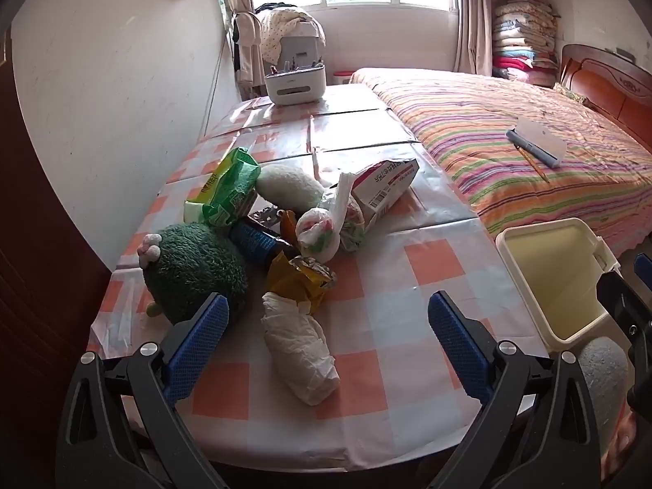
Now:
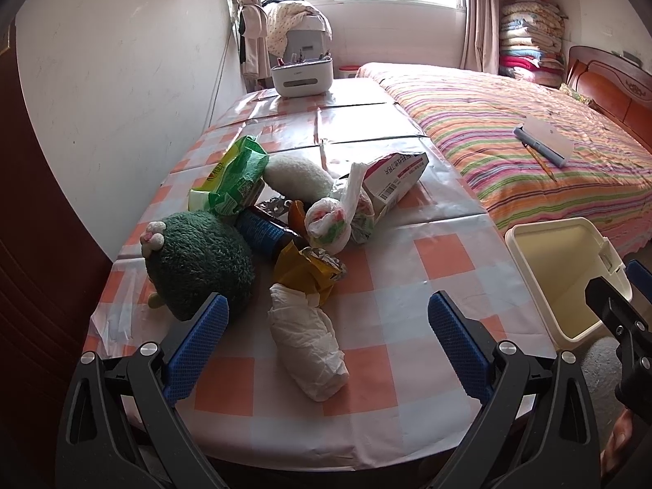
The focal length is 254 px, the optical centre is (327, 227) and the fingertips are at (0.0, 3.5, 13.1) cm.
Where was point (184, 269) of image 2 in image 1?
[180, 280]
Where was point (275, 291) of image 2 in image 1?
[267, 299]
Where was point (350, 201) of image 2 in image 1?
[338, 211]
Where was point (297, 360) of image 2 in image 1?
[290, 366]
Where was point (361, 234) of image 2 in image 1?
[352, 242]
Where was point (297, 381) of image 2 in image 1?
[290, 386]
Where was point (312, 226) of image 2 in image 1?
[302, 236]
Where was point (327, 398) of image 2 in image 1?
[319, 402]
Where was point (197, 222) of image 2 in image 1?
[192, 234]
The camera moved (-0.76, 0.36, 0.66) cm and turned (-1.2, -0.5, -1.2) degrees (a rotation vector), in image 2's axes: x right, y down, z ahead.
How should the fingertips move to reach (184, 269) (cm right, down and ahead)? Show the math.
Same point in image 1: (180, 280)
Lens distortion: too large to triangulate
Depth by eye ≈ 17.2 cm
Right of the camera ≈ -11.0 cm
Down from the camera ≈ 3.3 cm
From the fingertips = (right, down, depth) - fingertips = (-11.0, 3.3, 17.2) - (0.0, 3.5, 13.1) = (-11.0, -0.2, 4.1) cm
Between the fingers? no
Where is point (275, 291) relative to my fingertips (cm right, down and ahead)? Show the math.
Same point in image 1: (267, 299)
Lens distortion: small
Corrected for the turn = (267, 299) rotated by (1.2, 0.5, 1.2) degrees = (268, 292)
Parallax in x = 268 - 275 = -7 px, too small to triangulate
Depth by eye ≈ 19.6 cm
Right of the camera ≈ -4.1 cm
Down from the camera ≈ 5.1 cm
From the fingertips = (right, down, depth) - fingertips = (-4.1, 5.1, 19.6) - (0.0, 3.5, 13.1) = (-4.1, 1.6, 6.5) cm
Between the fingers? no
